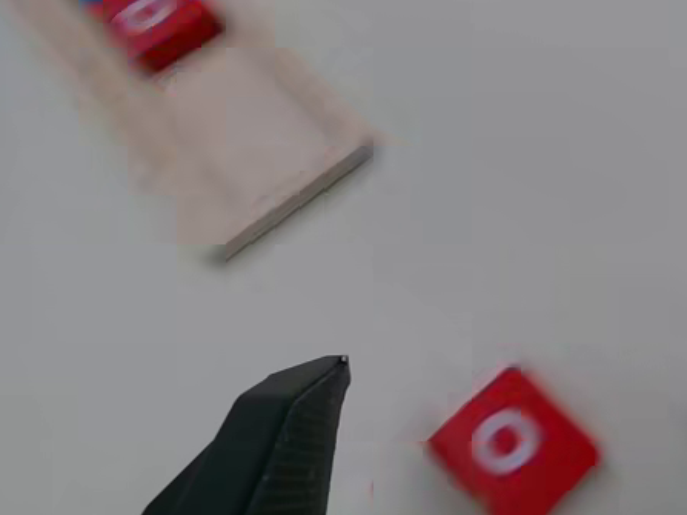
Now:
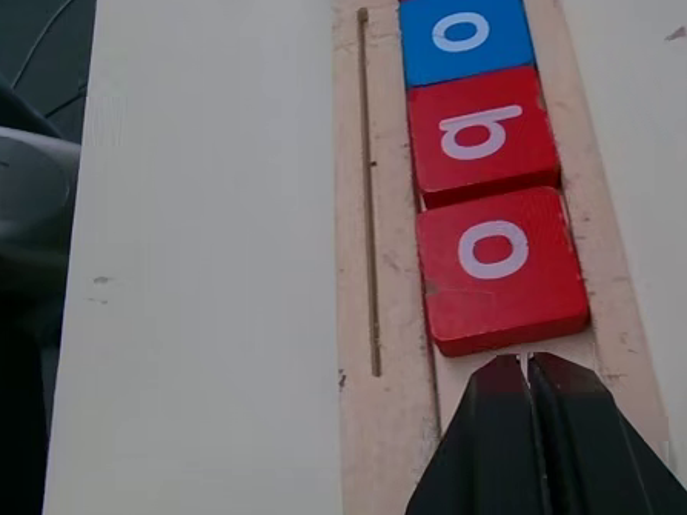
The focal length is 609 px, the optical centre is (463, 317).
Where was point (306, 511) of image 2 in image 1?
[146, 256]
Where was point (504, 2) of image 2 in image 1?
out of view
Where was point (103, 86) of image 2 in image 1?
out of view
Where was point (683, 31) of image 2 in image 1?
out of view
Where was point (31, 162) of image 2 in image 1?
out of view
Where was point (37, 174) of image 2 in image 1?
out of view
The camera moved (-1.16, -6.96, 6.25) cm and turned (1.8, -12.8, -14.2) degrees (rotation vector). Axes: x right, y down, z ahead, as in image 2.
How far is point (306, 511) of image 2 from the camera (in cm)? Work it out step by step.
In image 1: (146, 256)
Lens distortion: small
Corrected for the turn = (146, 256) rotated by (-1.8, 12.8, 14.2) degrees = (323, 226)
Parallax in y = 226 - 511 = -285 px
Pixels from centre = 226 - 317 = -91 px
Depth = (focal length * move down - pixels from centre * move ahead) / parallax = (609 * (-6.96) - (-91) * 6.25) / (-285) = (-4238.64 - (-568.75)) / (-285) = -3669.89 / (-285) = 12.9 cm
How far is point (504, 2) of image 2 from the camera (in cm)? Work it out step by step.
In image 1: out of view, so can't triangulate
Depth by eye: about 16.0 cm
